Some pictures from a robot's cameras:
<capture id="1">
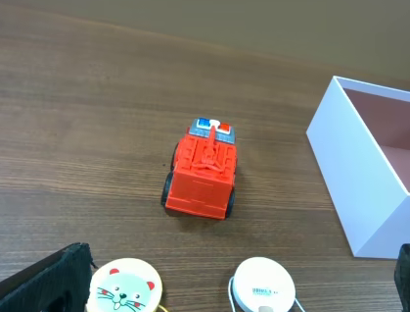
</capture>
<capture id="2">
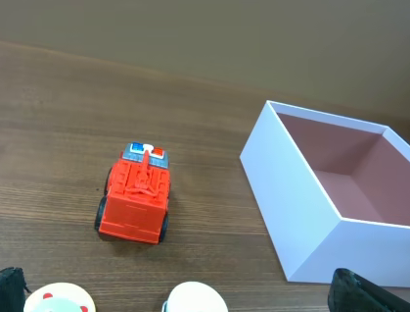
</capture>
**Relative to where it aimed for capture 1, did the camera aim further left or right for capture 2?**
right

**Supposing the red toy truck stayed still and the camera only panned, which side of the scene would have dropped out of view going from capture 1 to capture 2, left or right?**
left

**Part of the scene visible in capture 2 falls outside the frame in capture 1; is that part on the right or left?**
right

